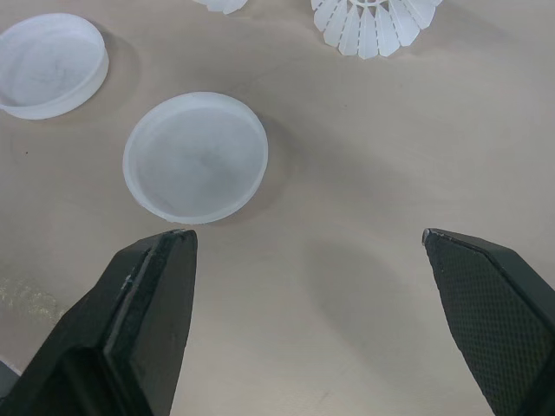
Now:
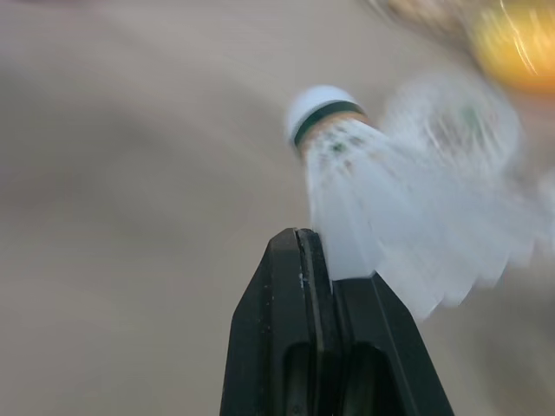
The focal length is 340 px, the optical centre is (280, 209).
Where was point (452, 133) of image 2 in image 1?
out of view
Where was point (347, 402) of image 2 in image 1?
on the gripper
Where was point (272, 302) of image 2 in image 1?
on the gripper
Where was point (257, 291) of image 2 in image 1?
on the gripper
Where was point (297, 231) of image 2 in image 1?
on the gripper
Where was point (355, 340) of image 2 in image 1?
on the gripper
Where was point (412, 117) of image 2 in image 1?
out of view
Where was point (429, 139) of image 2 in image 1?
out of view
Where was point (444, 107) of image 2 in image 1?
out of view
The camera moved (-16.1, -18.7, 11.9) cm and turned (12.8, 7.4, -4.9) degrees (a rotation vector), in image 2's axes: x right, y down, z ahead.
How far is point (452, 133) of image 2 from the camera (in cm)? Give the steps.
Same point in image 1: out of view, so can't triangulate
Depth by eye: about 18.2 cm
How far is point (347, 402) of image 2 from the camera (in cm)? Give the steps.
Same point in image 1: it moves with the camera, so can't triangulate
Depth by eye: about 6.1 cm
